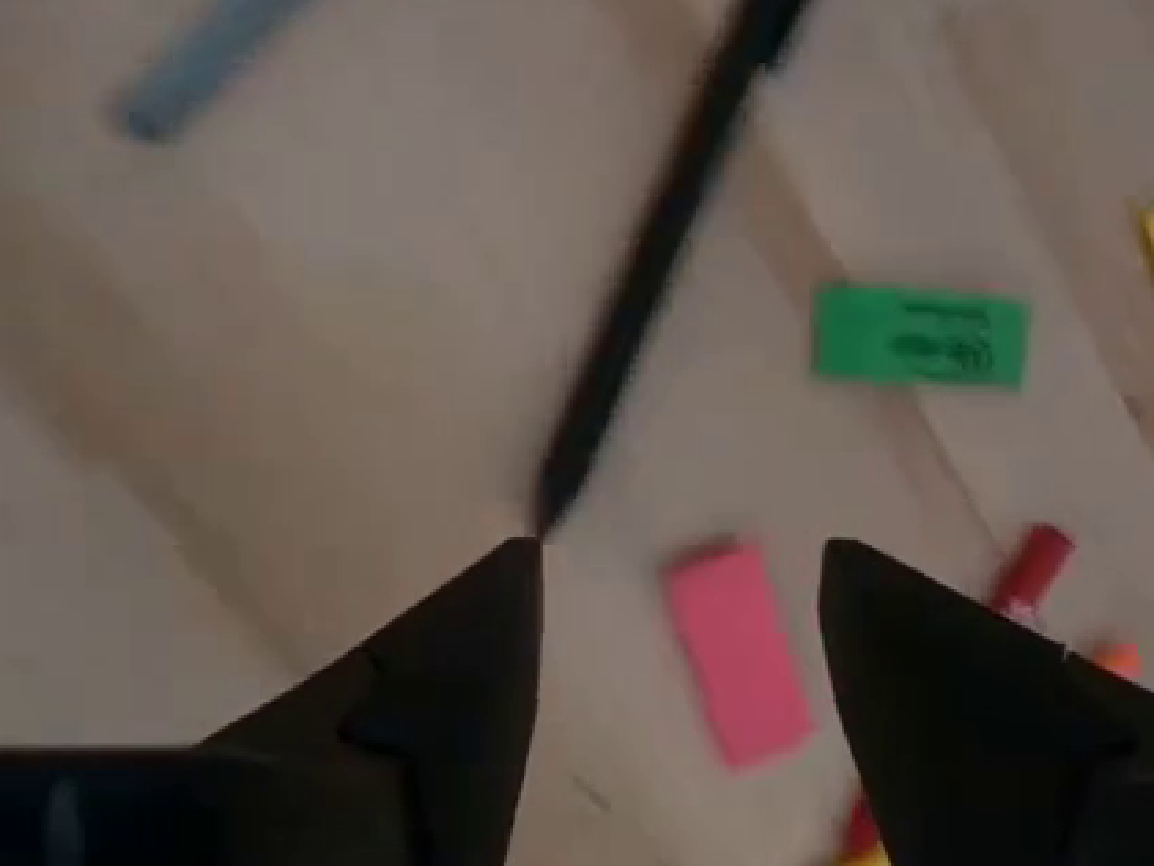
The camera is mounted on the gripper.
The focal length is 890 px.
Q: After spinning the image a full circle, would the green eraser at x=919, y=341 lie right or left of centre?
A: Right
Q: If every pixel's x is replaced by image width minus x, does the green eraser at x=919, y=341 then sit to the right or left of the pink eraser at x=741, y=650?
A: Left
